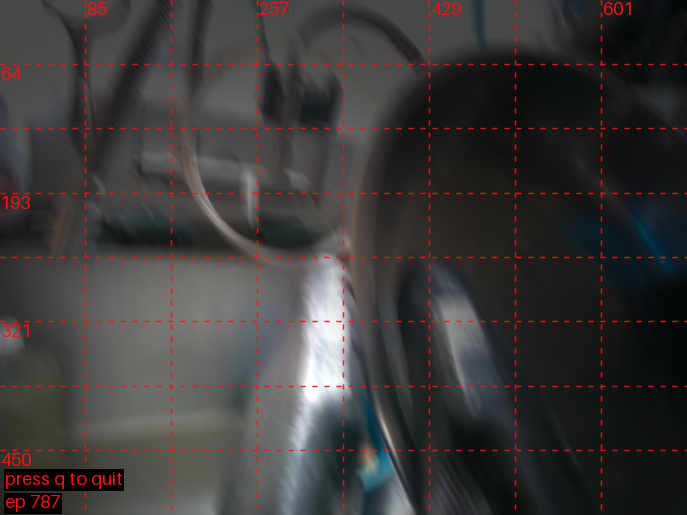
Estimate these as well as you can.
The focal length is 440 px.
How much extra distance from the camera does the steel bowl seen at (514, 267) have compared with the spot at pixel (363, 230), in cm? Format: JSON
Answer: {"answer_cm": 6.9}
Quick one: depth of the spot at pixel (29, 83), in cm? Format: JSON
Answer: {"answer_cm": 39.4}
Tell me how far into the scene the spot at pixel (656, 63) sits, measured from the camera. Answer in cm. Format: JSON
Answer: {"answer_cm": 41.7}
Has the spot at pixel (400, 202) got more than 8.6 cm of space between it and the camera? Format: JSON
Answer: {"answer": true}
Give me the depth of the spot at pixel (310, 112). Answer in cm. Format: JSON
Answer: {"answer_cm": 50.2}
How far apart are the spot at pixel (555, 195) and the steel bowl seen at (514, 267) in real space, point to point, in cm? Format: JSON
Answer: {"answer_cm": 4.6}
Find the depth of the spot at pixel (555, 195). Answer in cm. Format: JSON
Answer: {"answer_cm": 18.5}
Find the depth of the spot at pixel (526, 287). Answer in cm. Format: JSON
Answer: {"answer_cm": 16.3}
